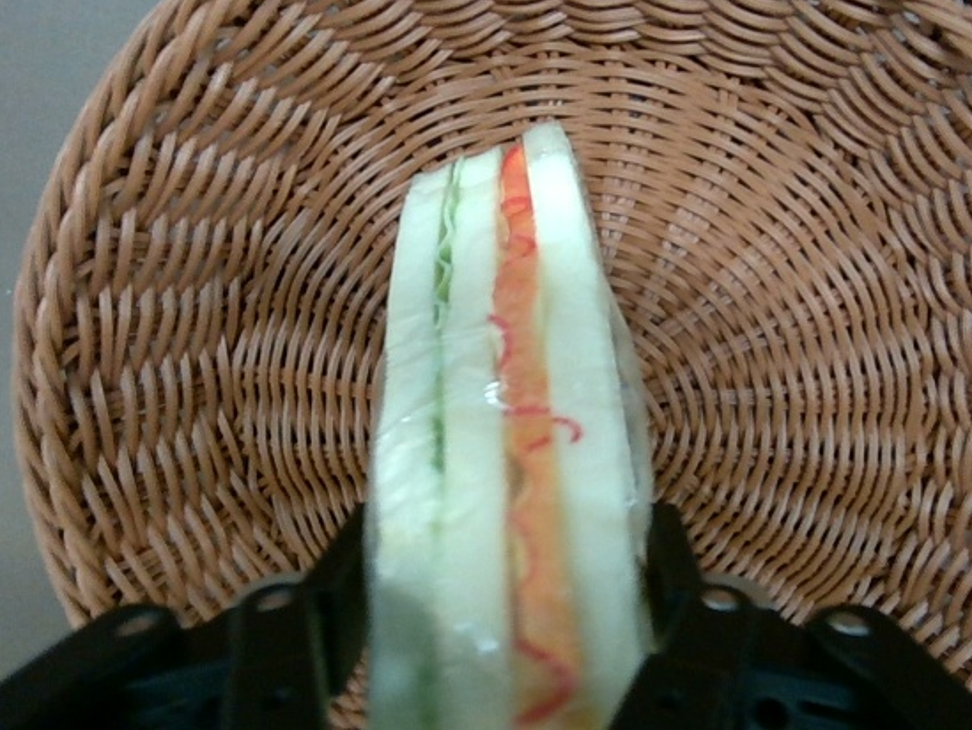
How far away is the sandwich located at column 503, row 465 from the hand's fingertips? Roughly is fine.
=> Close to 4cm.
